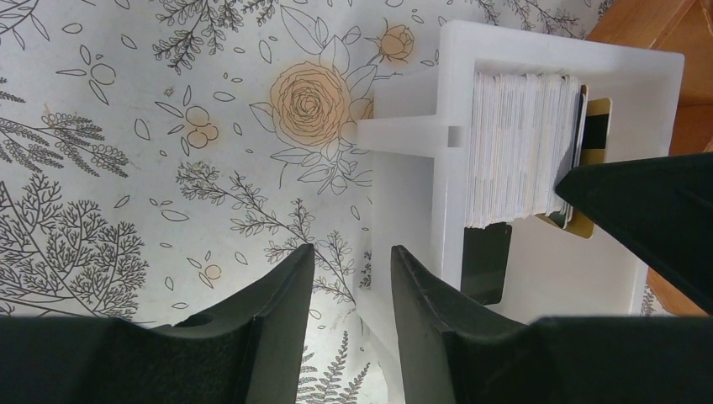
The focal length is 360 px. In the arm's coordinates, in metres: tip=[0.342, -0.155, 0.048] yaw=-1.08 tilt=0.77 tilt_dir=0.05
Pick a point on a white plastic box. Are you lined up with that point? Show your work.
White plastic box: pixel (573, 275)
Spot straight below the gripper: (321, 226)
Offset right in the picture ~ 0.130 m
Offset up in the picture ~ -0.029 m
Picture right, in the arm's axes = (cos(yaw), sin(yaw)) = (cos(-1.08), sin(-1.08)) = (0.471, -0.882)
Picture up, in the arm's axes = (-sin(yaw), cos(yaw)) = (0.882, 0.471)
Move = offset right * picture right + offset up * picture up = 0.130 * (0.471, -0.882) + (-0.029) * (0.882, 0.471) = (0.036, -0.128) m
Goal = tip + move = (0.342, -0.155) + (0.036, -0.128) = (0.378, -0.283) m
Length of the move = sqrt(0.036**2 + (-0.128)**2) = 0.133 m
Lined up (within 0.02 m)? 0.133 >= 0.02, so no
